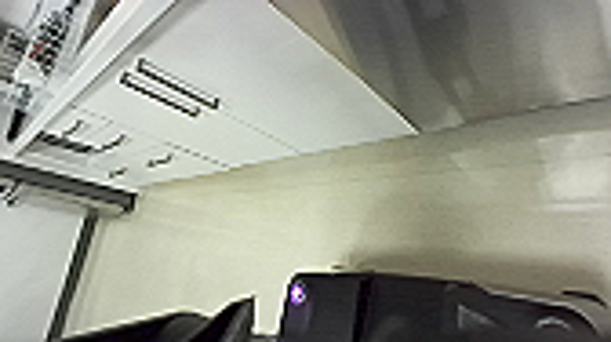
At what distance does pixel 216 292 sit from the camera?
1.569m

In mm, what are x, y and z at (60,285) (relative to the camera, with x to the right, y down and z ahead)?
(-2215, 1046, 2969)

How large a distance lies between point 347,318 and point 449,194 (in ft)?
1.538

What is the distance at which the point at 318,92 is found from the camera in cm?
85.8

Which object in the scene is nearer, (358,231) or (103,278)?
(358,231)

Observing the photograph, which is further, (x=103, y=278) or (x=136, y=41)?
(x=103, y=278)

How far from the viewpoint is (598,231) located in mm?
729

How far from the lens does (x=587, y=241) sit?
735mm

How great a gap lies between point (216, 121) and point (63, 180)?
182.4 cm

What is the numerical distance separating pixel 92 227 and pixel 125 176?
138.7cm

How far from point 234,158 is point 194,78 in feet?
2.068

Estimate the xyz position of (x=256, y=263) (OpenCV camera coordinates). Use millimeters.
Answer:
(-211, 409, 1439)

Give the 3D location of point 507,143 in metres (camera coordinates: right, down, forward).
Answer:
(0.553, -0.073, 0.895)

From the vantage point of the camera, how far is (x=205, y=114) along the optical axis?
106.9cm

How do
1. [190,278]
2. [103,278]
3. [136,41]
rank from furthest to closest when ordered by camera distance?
[103,278] > [190,278] > [136,41]

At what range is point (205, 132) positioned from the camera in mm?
1226

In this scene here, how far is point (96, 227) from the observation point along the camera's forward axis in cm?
313.7

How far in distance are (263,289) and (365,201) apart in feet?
1.898

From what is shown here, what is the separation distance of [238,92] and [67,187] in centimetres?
205.3

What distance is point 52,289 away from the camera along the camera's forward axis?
293.2cm

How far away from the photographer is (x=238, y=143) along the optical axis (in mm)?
1288

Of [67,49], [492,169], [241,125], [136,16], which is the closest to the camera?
[136,16]

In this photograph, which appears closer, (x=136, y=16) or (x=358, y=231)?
(x=136, y=16)
